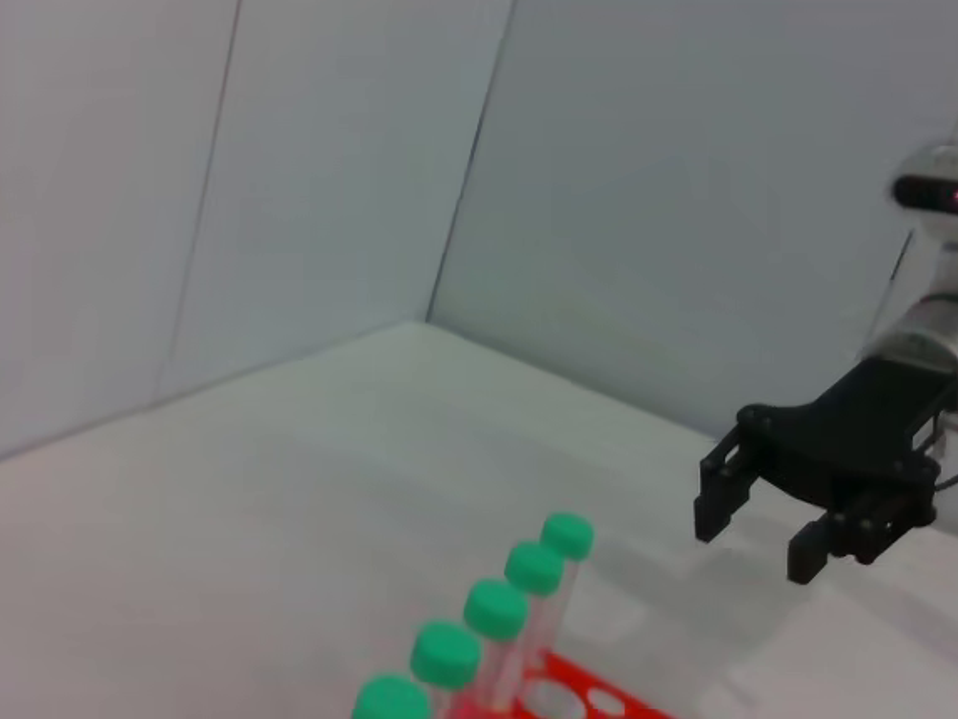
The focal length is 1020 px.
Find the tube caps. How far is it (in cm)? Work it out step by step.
Location: (498, 609)
Endpoints: (469, 596), (523, 623)
Size in the image = sqrt((523 - 469)^2 + (623 - 596)^2) = 60 px
Real size ≈ 2.0 cm
Distance = focal length * real size / size in the image = 1020 * 2.0 / 60 = 34.0 cm
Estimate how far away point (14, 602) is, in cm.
44.4
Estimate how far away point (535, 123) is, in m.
0.927
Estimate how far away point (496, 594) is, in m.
0.340
